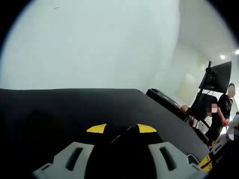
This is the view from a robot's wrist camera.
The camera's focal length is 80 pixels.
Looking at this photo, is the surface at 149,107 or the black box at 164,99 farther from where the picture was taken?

black box at 164,99

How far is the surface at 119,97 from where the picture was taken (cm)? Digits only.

26.6

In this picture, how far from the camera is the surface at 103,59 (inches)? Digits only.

8.5

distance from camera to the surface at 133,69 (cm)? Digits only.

38.8

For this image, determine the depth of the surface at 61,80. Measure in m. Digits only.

0.145

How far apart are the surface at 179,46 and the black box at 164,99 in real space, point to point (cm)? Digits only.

195.4

